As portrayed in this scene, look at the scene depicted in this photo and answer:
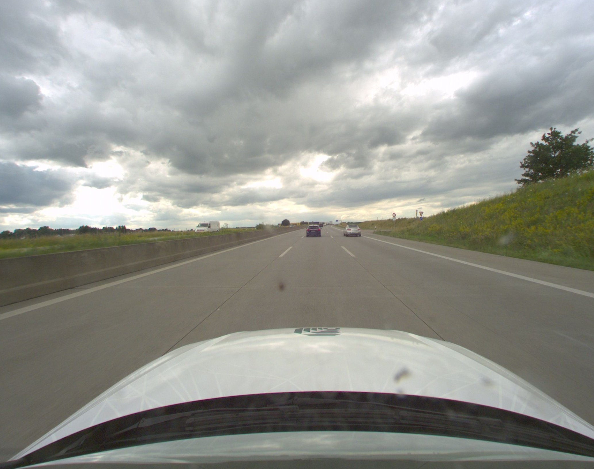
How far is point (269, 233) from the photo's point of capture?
36477 mm

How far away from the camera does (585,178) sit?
18.9 meters

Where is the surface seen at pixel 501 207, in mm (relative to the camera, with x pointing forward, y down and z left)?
(22865, -2320, -17559)

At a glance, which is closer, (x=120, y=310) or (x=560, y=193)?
(x=120, y=310)

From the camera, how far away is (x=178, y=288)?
718cm

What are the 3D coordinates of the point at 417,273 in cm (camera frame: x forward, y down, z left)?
(834, 117, -367)

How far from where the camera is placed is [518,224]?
18.0 m

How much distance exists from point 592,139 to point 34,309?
4043cm

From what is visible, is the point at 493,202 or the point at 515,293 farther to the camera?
the point at 493,202

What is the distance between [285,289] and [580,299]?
5899 mm

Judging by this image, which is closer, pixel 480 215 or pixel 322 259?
pixel 322 259

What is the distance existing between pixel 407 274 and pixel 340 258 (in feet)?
14.6

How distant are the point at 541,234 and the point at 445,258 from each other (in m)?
7.99

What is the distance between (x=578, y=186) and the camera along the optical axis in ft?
57.4

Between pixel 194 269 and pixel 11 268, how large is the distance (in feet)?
15.4

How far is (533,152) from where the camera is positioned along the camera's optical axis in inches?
1069

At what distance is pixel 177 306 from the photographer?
18.1 feet

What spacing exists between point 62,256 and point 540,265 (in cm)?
1421

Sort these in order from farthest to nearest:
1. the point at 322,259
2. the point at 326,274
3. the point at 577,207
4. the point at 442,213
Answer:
the point at 442,213 > the point at 577,207 > the point at 322,259 > the point at 326,274

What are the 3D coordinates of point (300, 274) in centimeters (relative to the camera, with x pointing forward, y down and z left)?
(861, 119, -14)

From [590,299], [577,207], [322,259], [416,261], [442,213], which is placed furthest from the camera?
[442,213]

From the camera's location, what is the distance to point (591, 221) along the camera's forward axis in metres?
13.2

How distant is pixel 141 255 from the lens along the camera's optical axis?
10.4m
